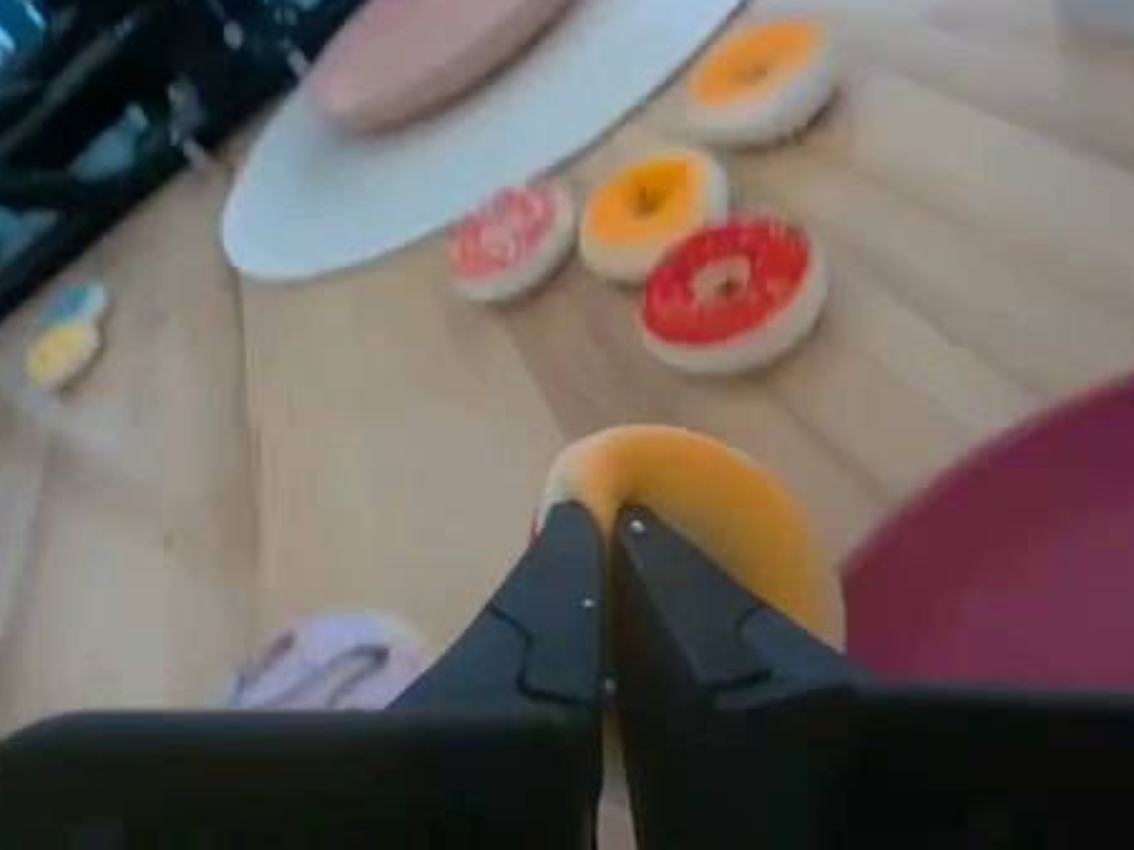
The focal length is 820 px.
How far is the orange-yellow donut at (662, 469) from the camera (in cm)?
10.9
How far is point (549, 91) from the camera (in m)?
0.37
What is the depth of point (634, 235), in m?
0.24
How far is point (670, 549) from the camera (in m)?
0.09
